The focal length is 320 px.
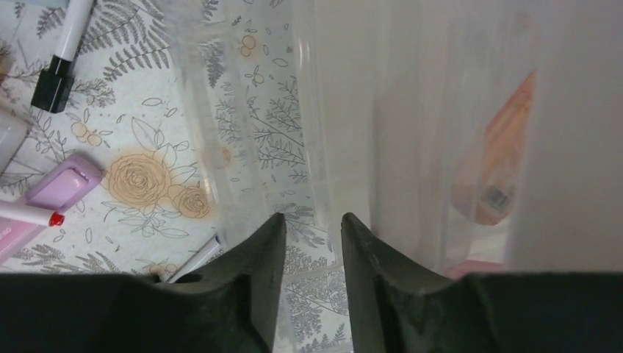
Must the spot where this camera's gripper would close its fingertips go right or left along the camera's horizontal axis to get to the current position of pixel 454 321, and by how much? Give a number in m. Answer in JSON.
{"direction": "right", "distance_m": 0.019}

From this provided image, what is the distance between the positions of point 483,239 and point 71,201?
314mm

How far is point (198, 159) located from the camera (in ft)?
0.759

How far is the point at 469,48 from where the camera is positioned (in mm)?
232

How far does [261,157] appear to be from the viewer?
24.2 cm

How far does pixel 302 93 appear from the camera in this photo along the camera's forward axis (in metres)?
0.232

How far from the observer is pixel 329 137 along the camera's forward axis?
247 mm

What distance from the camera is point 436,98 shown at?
0.789 ft

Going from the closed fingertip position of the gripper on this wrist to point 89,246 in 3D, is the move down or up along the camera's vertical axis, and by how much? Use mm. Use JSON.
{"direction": "down", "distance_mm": 31}

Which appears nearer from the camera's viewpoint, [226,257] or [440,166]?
[226,257]

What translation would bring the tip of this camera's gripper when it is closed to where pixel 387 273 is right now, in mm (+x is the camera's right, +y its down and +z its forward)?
(18, 4, -73)

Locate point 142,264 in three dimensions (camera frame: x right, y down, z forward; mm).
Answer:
(-136, 67, 249)

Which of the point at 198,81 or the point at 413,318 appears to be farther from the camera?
the point at 198,81

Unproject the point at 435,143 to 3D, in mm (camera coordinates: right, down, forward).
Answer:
(95, -29, 250)

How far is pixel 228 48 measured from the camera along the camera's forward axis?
8.27 inches

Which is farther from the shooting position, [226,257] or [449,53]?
[449,53]

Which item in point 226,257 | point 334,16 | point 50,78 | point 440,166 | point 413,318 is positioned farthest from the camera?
point 440,166

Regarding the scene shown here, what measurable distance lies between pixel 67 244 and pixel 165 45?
0.528ft

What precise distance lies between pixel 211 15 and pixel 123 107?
0.273 feet

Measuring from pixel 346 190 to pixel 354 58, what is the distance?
0.339ft

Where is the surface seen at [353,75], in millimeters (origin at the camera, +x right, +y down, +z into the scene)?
(28, -76, 230)

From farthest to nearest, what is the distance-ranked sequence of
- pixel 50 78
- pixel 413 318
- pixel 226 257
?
1. pixel 50 78
2. pixel 226 257
3. pixel 413 318

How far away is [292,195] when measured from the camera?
260 mm

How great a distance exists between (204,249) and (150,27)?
0.530 feet

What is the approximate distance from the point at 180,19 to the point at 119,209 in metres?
0.139

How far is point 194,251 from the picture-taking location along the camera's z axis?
25.7 cm

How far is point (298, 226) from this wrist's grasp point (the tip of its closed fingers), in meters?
0.125
